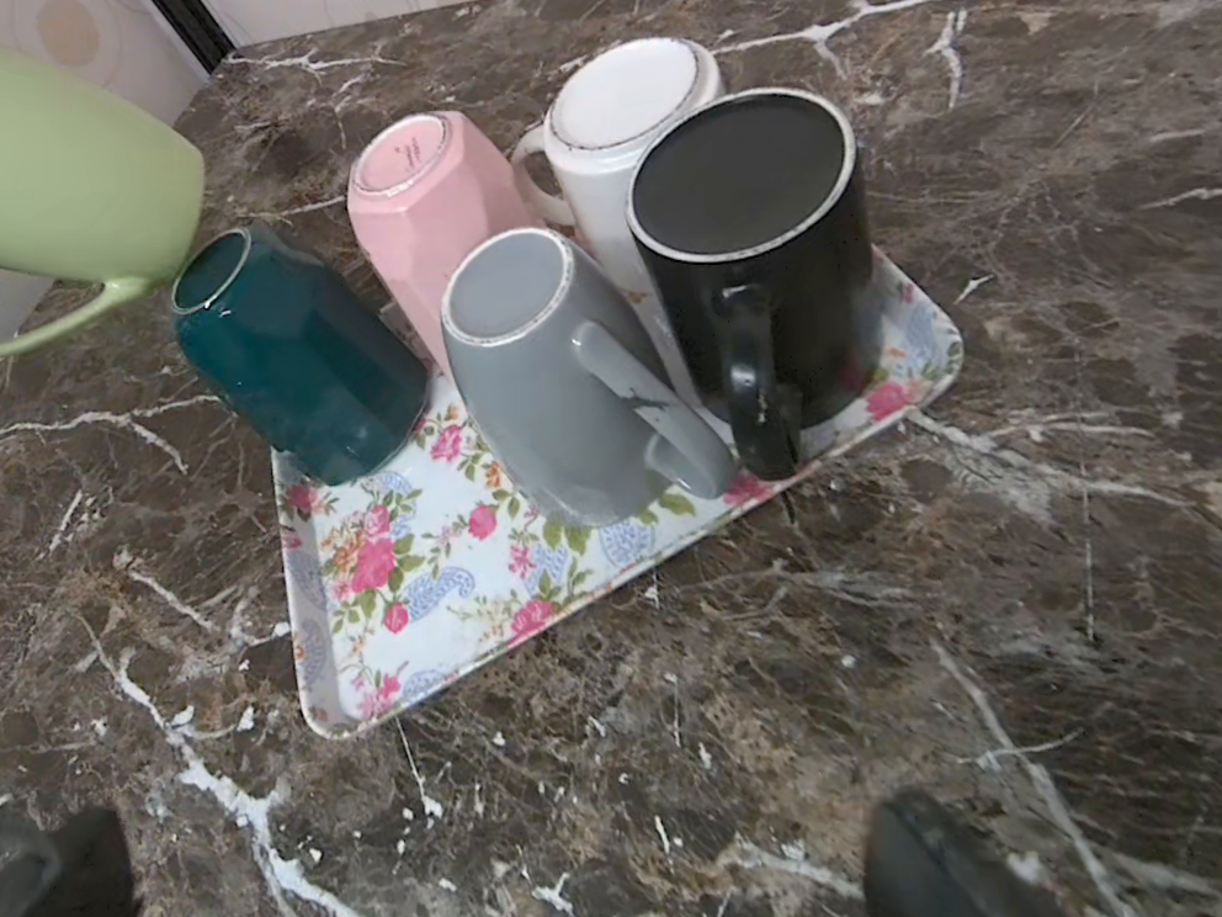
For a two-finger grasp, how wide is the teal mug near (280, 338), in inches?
2.9
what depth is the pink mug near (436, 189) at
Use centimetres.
34.0
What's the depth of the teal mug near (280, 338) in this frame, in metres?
0.351
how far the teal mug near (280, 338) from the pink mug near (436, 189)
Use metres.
0.089
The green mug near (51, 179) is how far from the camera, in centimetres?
31.4
